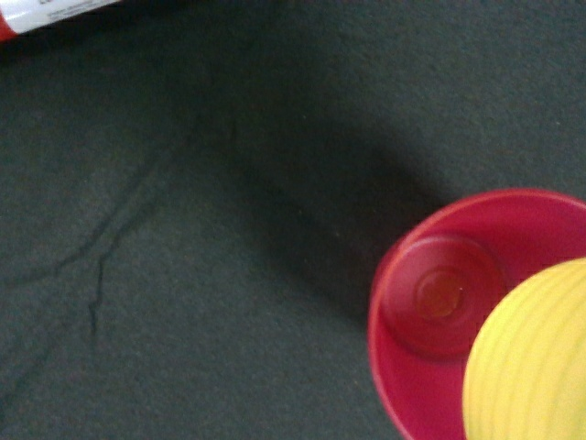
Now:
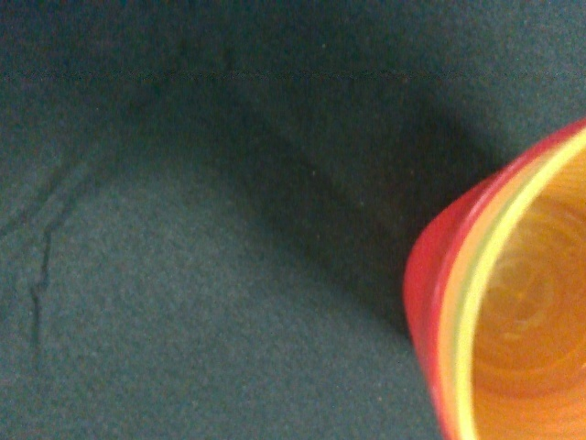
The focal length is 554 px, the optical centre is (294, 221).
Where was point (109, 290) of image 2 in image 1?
[148, 305]
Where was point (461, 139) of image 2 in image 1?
[410, 184]
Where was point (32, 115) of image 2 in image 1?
[86, 174]
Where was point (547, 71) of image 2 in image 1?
[473, 131]
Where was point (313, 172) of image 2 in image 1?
[300, 212]
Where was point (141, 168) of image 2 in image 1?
[170, 212]
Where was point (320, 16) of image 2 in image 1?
[301, 94]
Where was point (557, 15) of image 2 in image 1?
[480, 88]
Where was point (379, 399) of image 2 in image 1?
[355, 382]
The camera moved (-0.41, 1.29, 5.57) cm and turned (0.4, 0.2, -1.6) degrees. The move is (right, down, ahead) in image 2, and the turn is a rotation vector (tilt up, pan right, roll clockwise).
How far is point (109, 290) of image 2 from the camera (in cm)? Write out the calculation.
In image 1: (148, 305)
Lens distortion: small
Without the rotation = (148, 305) rotated by (-0.4, -0.2, 1.6) degrees = (143, 305)
Shift in x = 143 - 109 = 34 px
Pixels from centre = 143 - 294 = -151 px
Depth = (focal length * move right - pixels from centre * move ahead) / shift = (554 * (-0.41) - (-151) * 5.57) / 34 = (-227.14 - (-841.07)) / 34 = 613.93 / 34 = 18.1 cm
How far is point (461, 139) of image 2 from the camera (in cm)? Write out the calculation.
In image 1: (410, 184)
Lens distortion: small
Without the rotation = (410, 184) rotated by (-0.4, -0.2, 1.6) degrees = (409, 191)
Shift in x = 409 - 461 = -52 px
Pixels from centre = 409 - 294 = 115 px
Depth = (focal length * move right - pixels from centre * move ahead) / shift = (554 * (-0.41) - 115 * 5.57) / (-52) = (-227.14 - 640.55) / (-52) = -867.69 / (-52) = 16.7 cm
